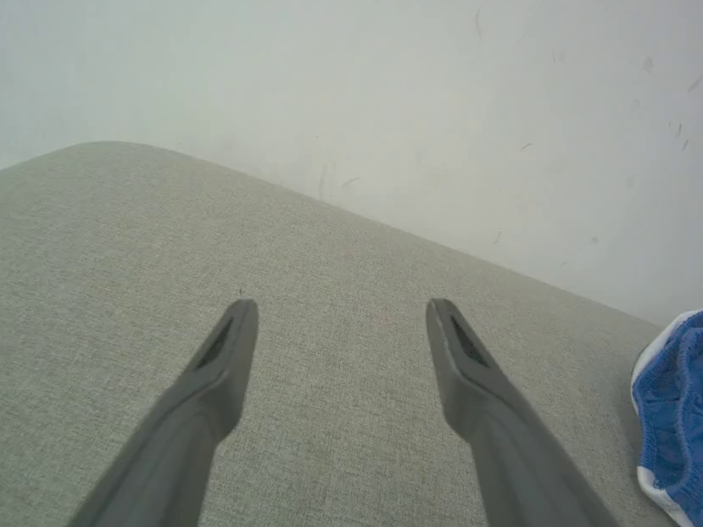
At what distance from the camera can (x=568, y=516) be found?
5.3 cm

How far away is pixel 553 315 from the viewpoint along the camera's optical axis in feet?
1.336

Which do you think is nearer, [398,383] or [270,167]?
[398,383]

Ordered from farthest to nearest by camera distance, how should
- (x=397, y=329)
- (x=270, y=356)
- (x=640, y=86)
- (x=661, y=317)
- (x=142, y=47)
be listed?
(x=661, y=317), (x=142, y=47), (x=640, y=86), (x=397, y=329), (x=270, y=356)

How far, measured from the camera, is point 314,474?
196 millimetres

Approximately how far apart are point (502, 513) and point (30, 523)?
7.25 inches

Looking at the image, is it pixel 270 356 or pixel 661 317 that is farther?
pixel 661 317

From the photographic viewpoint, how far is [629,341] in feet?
1.372

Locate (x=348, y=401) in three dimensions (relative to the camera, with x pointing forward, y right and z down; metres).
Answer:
(0.235, -0.001, 0.079)

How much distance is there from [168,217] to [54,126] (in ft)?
1.520

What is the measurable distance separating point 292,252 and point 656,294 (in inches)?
23.02

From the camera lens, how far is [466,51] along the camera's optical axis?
50.8 centimetres

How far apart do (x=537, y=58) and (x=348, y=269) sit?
0.368 metres

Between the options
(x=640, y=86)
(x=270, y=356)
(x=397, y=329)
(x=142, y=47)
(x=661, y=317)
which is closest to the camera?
(x=270, y=356)

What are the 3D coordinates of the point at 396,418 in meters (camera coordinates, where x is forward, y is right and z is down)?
(0.233, 0.026, 0.089)

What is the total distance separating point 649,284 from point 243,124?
0.646 meters

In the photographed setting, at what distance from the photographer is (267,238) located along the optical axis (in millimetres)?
365

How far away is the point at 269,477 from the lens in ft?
0.620

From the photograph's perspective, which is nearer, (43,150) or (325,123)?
(325,123)

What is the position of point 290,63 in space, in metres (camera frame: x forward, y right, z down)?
(0.547, -0.079, -0.260)

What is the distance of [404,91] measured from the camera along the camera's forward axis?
541 mm

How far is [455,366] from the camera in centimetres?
8.3

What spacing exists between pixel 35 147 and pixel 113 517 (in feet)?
2.677
